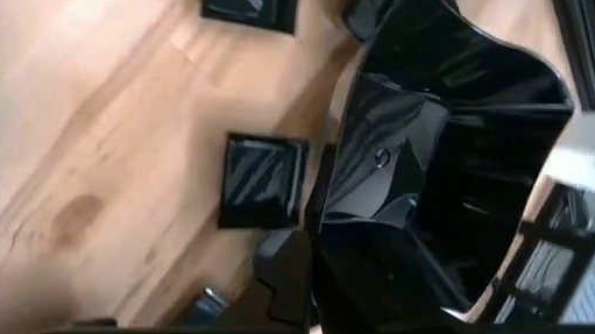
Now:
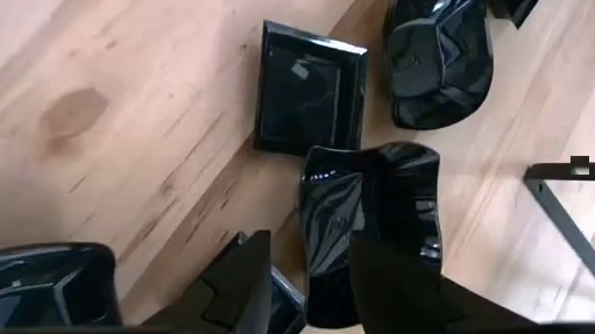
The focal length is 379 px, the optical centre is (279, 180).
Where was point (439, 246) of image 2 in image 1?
hidden
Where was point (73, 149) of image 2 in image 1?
[78, 240]
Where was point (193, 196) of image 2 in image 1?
[170, 259]
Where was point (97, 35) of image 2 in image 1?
[91, 152]
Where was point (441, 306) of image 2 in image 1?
on the gripper
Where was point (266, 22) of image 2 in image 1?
[228, 130]
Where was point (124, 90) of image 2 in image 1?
[114, 191]
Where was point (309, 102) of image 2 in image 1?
[260, 183]
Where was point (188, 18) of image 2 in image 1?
[164, 126]
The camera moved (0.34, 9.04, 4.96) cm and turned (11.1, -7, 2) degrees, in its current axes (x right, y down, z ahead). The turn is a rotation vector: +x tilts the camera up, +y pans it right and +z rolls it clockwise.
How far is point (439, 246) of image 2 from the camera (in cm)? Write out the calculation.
Same point in image 1: hidden, so can't triangulate
Estimated depth ≈ 20.4 cm
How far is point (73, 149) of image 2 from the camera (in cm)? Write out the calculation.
Same point in image 1: (78, 240)
Lens distortion: small
Without the rotation = (78, 240) rotated by (-11.1, 7, -2) degrees = (129, 319)
Disparity in y = 319 - 149 = 170 px
Pixels from centre = 319 - 180 = 139 px
Depth = (focal length · move down - pixels from centre · move ahead) / disparity = (379 · 9.04 - 139 · 4.96) / 170 = (3426.16 - 689.44) / 170 = 2736.72 / 170 = 16.1 cm
